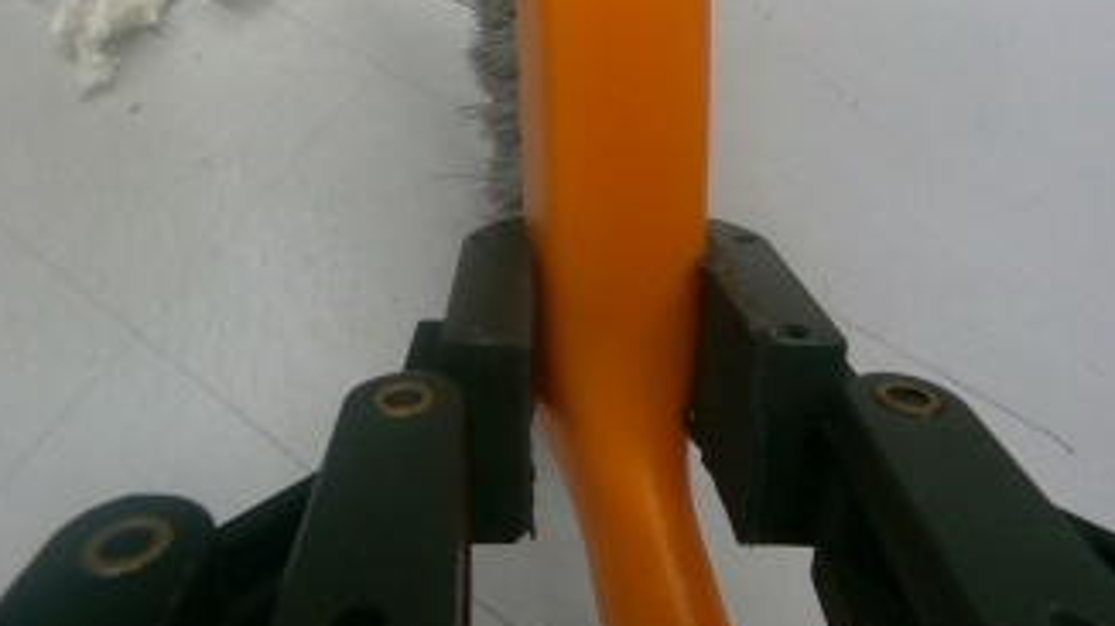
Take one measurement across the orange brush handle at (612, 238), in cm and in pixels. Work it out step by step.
Physical size ≈ 2.1 cm
Edges: (535, 241), (703, 236)
Apparent size = √((703 - 535)² + (241 - 236)²) = 168 px
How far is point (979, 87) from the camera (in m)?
0.19
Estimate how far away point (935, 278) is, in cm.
17.2
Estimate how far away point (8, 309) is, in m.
0.18
